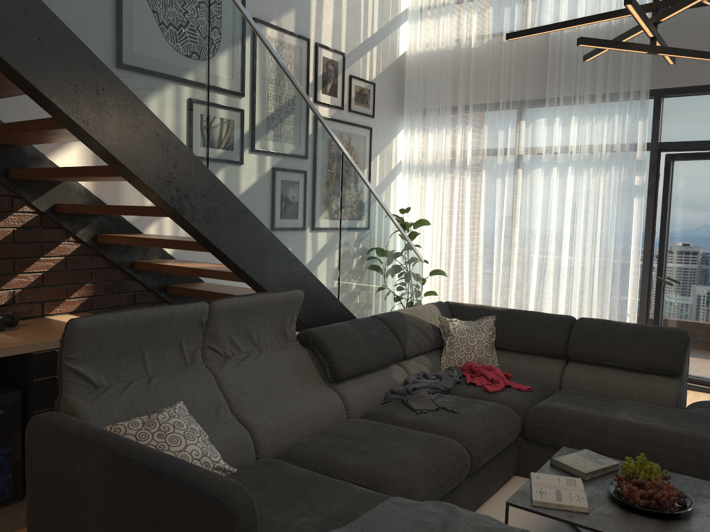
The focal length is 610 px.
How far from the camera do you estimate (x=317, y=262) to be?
11.8ft

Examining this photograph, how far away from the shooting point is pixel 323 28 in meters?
5.26

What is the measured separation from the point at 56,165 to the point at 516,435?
290 cm

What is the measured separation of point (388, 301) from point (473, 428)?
153 cm

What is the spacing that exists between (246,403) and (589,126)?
4024mm

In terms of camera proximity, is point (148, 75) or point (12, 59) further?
point (148, 75)

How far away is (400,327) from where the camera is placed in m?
3.76

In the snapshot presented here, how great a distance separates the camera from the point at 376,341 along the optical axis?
3485 millimetres

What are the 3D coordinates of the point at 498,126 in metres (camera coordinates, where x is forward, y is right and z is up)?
(5.83, 1.36, 1.32)

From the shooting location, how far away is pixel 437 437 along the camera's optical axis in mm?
2700

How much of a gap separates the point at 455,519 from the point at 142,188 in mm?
1782

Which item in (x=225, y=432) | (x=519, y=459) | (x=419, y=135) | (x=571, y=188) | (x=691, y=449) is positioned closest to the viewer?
(x=225, y=432)

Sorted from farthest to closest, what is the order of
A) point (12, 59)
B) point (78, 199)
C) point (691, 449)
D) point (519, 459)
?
point (78, 199) → point (519, 459) → point (691, 449) → point (12, 59)

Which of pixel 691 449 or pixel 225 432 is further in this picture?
pixel 691 449

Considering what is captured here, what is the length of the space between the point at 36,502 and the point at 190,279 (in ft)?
7.49

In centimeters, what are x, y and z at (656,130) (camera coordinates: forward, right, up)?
(516, 253, 114)

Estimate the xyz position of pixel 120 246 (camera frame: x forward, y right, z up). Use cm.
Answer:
(382, -145, 12)

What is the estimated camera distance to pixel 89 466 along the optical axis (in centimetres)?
191

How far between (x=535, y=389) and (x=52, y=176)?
2829 millimetres

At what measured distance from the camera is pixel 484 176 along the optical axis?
594cm

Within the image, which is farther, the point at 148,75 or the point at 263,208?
the point at 263,208

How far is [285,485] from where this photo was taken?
7.21 ft

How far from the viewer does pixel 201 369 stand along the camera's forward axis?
267 centimetres
